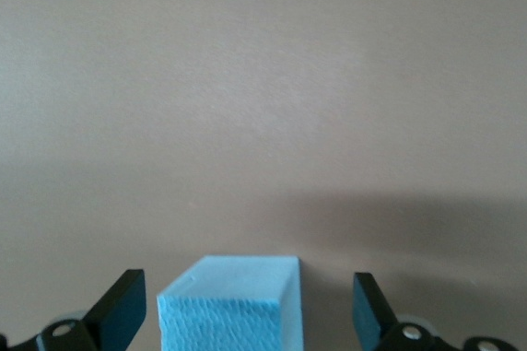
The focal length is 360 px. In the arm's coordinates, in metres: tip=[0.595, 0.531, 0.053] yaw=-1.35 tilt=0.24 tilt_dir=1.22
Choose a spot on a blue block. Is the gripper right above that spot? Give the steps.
Blue block: at (231, 311)
Spot straight below the gripper: (274, 249)
Offset right in the image: about -0.007 m
Offset up in the image: about -0.011 m
Image right, in the arm's axes = (cos(yaw), sin(yaw)) = (cos(-1.35), sin(-1.35)) = (0.219, -0.976)
Image up, in the arm's axes = (-sin(yaw), cos(yaw)) = (0.976, 0.219)
Move = offset right * image right + offset up * image up = -0.007 * (0.219, -0.976) + (-0.011) * (0.976, 0.219) = (-0.012, 0.004) m
Target = tip + move = (0.595, 0.531) + (-0.012, 0.004) = (0.583, 0.535) m
Length of the move = sqrt((-0.012)^2 + 0.004^2) = 0.013 m
Lined up (within 0.02 m)? 0.013 < 0.02, so yes
